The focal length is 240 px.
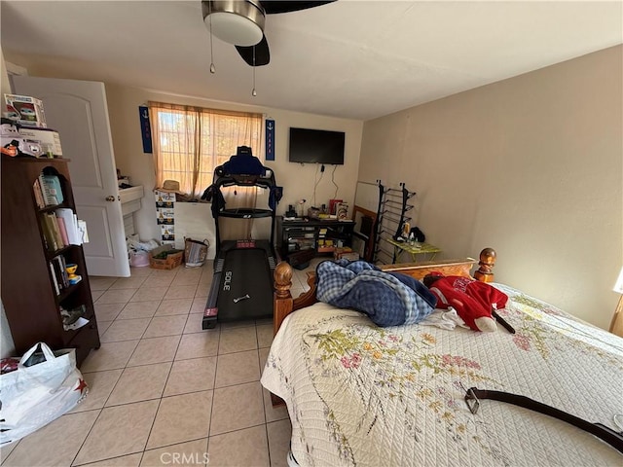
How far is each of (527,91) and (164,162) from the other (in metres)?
4.04

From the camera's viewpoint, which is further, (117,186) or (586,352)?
(117,186)

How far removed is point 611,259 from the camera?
1.49m

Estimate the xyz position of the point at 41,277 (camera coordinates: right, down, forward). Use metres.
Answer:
(-1.55, 0.25, 1.40)

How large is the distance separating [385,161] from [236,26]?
2861 millimetres

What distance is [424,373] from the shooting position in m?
0.96

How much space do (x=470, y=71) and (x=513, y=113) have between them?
489 millimetres

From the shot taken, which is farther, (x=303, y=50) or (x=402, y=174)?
(x=402, y=174)

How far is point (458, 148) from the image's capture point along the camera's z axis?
2.49m

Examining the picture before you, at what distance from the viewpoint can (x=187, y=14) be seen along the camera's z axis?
142 centimetres

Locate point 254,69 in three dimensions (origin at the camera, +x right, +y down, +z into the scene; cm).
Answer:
(-52, -149, 222)

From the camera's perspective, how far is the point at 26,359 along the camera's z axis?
131 centimetres

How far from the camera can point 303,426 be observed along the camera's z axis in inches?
36.5

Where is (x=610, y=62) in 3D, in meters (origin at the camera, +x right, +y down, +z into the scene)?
(1.82, -1.04, 1.48)

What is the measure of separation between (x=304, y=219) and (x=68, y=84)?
2.92 m

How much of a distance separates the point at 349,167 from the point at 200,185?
2496mm

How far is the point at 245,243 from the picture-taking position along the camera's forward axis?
11.7ft

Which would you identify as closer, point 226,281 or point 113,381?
point 113,381

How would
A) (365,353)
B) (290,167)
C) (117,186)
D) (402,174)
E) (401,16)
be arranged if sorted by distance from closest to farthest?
(365,353), (401,16), (117,186), (402,174), (290,167)

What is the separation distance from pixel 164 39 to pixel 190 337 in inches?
89.8

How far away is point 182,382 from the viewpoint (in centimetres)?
164

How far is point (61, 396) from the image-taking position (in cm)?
135

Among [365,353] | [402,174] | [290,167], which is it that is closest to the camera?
[365,353]
